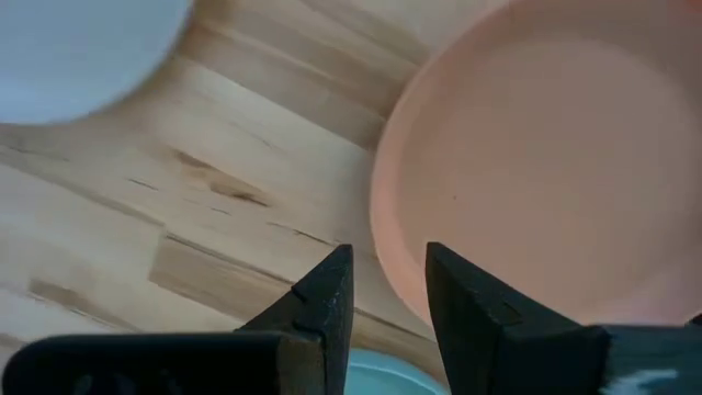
How far vertically does the beige plate @ (540, 162) sit from the gripper's forward line, in the gripper's own frame?

up: 0.4 inches

What is the lateral distance, with direction, from the gripper tips to the beige plate @ (540, 162)?

right: 3.1 inches

distance camera the beige plate @ (540, 162)

6.8 inches

